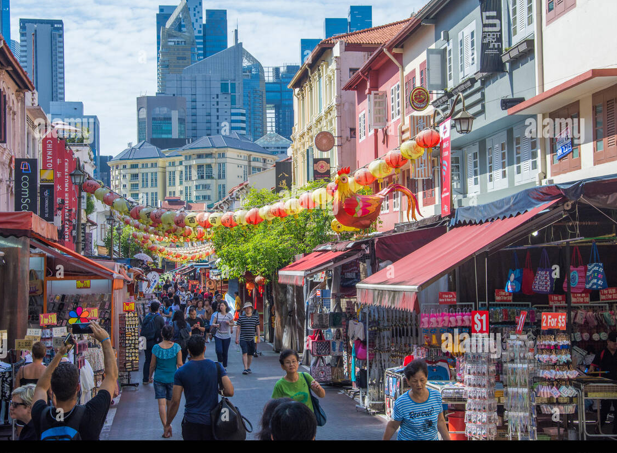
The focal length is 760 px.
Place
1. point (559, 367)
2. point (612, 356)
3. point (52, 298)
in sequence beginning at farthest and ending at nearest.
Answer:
point (52, 298), point (612, 356), point (559, 367)

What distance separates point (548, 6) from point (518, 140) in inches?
139

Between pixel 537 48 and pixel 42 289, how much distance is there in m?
12.7

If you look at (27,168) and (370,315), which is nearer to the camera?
(370,315)

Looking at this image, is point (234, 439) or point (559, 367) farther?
point (559, 367)

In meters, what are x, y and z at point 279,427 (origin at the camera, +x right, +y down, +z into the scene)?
(-0.18, 1.26, 4.74)

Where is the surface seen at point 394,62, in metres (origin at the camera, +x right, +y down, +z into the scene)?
(3.28, -6.28, 28.90)

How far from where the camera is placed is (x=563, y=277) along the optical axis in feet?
47.0

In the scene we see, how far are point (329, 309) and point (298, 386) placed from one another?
1116 cm

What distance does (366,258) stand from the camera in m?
18.4

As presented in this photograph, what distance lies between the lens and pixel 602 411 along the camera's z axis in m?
12.3

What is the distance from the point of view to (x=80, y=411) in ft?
18.2

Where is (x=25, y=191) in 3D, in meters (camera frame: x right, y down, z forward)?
(-8.92, -1.09, 23.80)

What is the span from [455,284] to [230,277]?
50.5ft

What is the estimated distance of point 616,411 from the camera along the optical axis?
37.8ft

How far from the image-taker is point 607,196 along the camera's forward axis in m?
10.4

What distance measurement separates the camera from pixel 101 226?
6981cm

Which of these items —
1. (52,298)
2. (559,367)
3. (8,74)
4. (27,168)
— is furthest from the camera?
(8,74)

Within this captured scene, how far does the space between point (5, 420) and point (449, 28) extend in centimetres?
1774

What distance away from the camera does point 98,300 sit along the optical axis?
19.0m

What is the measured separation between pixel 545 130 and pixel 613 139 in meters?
2.76

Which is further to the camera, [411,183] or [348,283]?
[411,183]

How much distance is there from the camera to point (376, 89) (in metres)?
31.7
